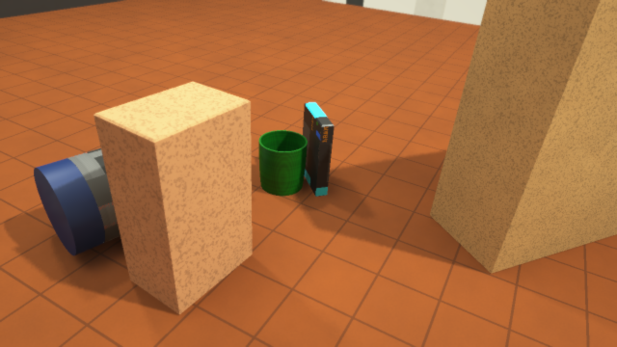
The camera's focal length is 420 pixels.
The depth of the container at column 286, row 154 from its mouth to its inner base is 3 cm.
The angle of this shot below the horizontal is 32°.
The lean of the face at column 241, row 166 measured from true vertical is 0°.
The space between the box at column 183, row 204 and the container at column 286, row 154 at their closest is 5 cm.
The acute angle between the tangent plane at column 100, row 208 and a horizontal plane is 71°.
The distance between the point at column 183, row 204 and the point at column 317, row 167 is 12 cm.
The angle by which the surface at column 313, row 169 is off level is 89°.
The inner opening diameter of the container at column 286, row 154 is 3 cm.
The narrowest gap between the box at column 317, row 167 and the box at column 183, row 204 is 7 cm.
